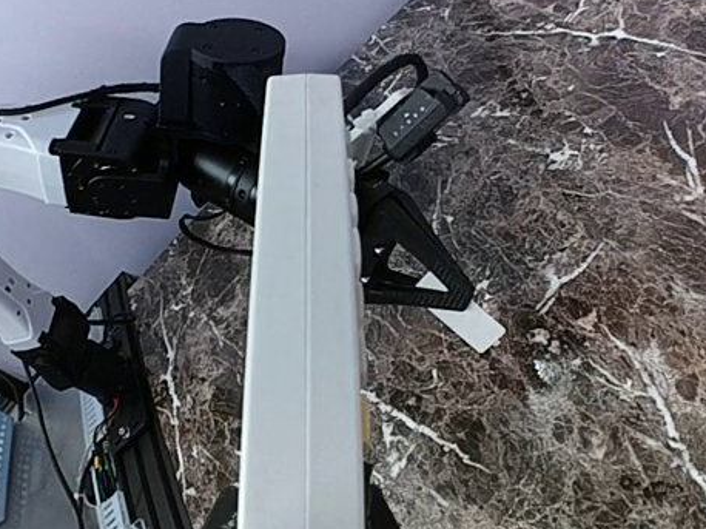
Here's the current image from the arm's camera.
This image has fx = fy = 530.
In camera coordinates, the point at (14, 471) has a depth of 647 mm.
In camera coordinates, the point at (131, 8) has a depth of 576 mm.
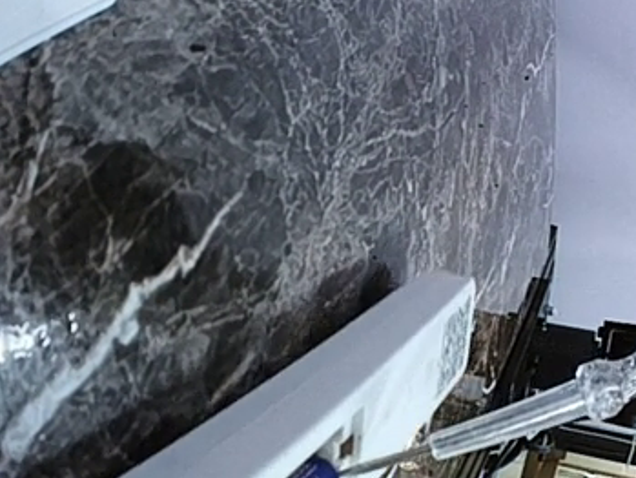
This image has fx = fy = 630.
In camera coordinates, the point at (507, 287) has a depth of 427 mm.
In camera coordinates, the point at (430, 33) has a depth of 215 mm.
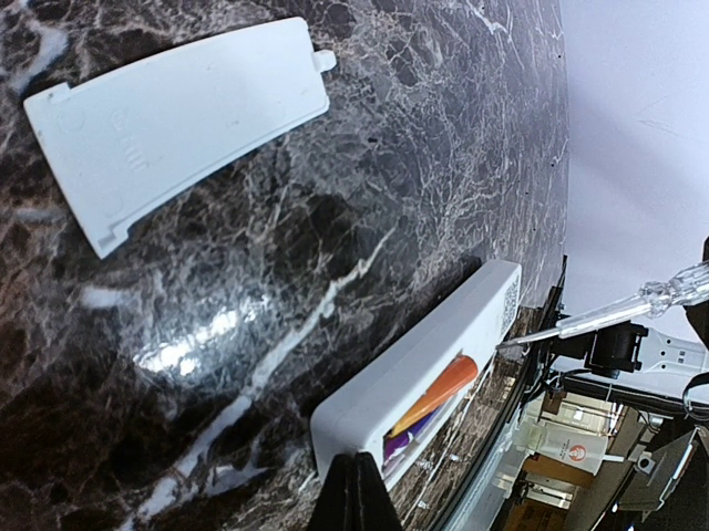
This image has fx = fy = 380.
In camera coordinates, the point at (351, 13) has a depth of 88 mm.
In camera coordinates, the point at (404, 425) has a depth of 104 mm.
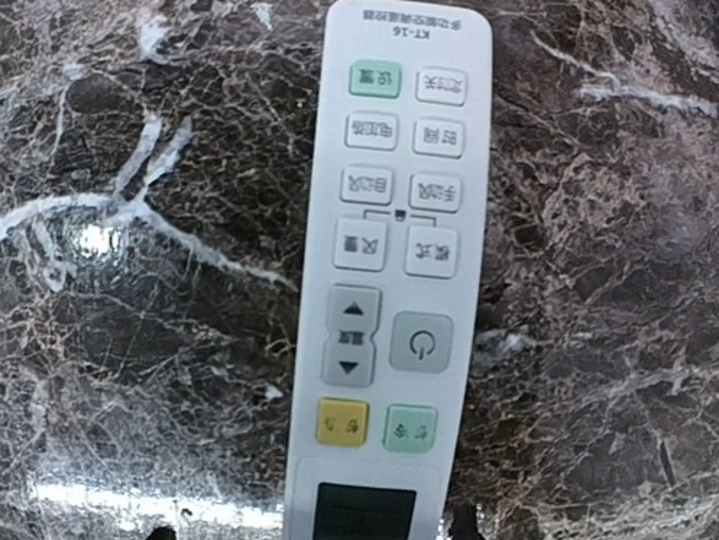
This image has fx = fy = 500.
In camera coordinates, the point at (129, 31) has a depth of 114 mm.
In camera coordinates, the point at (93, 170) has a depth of 115 mm.
